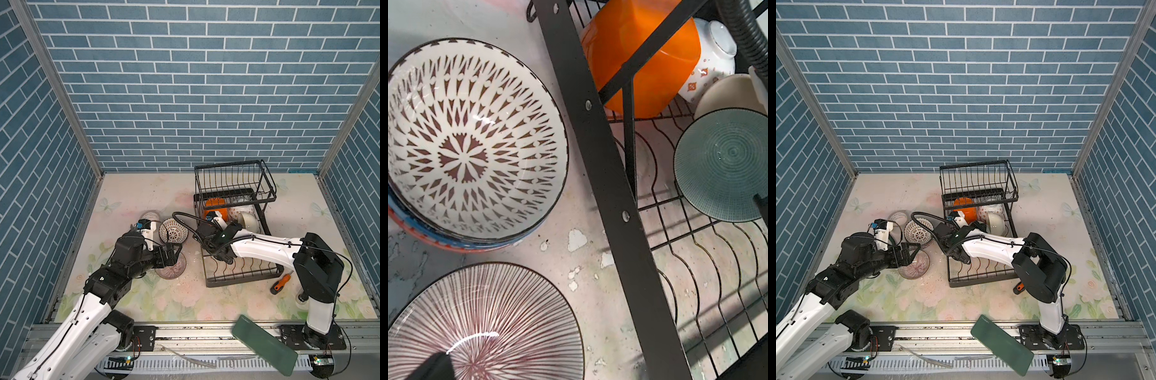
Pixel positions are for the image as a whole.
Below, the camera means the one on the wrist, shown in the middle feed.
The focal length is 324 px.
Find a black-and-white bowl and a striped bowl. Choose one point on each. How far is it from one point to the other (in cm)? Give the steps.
Black-and-white bowl: at (465, 145), depth ~ 23.0 cm
Striped bowl: at (500, 336), depth ~ 23.0 cm
Difference in the image plane ~ 12.8 cm
Depth difference = 23.0 - 23.0 = 0.0 cm
Distance = sqrt(difference in the image plane**2 + depth difference**2) = sqrt(12.8**2 + 0.0**2) = 12.8 cm
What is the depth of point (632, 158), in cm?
25.7
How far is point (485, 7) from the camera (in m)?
0.333
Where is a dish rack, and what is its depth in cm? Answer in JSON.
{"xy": [606, 160], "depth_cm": 27.3}
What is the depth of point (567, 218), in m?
0.301
